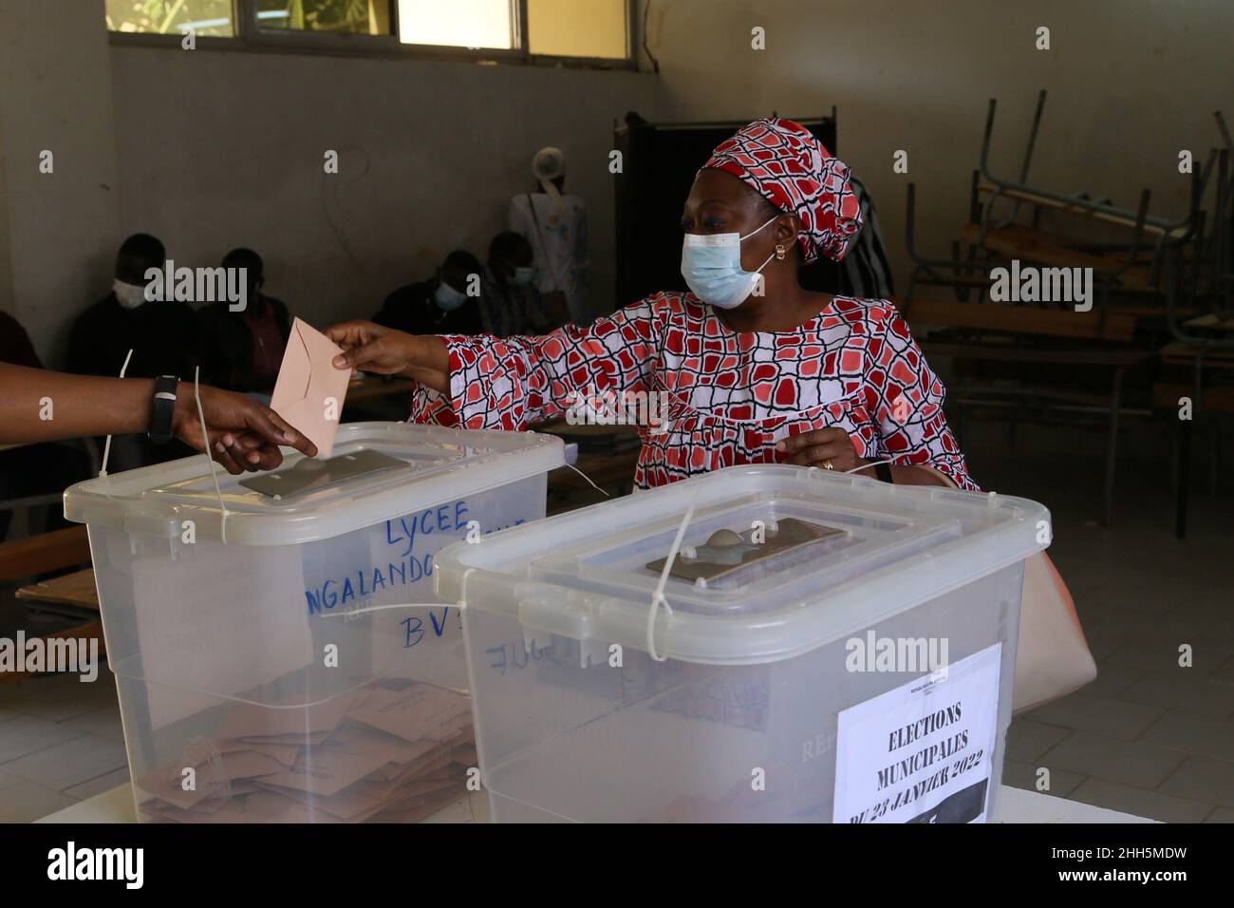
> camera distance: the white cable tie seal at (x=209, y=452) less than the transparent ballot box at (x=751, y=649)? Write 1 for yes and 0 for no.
0
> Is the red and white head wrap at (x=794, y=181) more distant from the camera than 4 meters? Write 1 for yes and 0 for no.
0
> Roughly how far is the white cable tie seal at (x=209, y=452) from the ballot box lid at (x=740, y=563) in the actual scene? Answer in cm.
63.9
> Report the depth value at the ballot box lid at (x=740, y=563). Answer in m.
1.776
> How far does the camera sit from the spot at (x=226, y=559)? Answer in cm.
198.2
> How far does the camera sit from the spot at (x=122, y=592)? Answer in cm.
205.3
